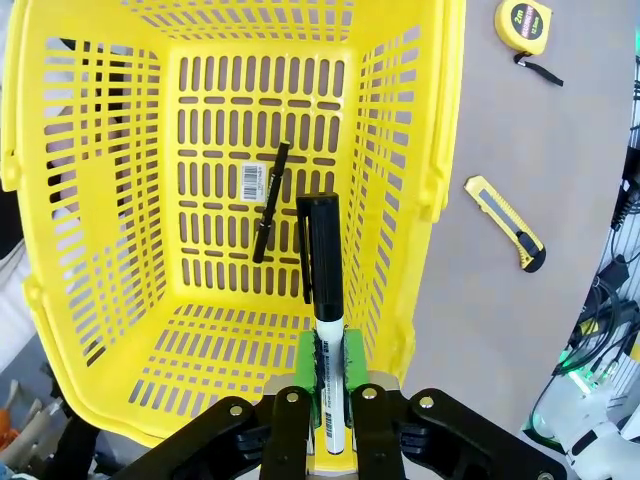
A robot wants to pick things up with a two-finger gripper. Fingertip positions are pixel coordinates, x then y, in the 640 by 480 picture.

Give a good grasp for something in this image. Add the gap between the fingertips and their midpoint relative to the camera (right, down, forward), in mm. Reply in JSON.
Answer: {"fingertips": [[256, 198], [288, 206]], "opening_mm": 33, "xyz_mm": [-45, -40, 357]}

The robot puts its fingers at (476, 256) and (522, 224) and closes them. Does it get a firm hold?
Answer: No

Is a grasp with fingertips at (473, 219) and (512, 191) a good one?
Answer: Yes

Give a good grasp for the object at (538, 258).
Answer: [[494, 237], [524, 209]]

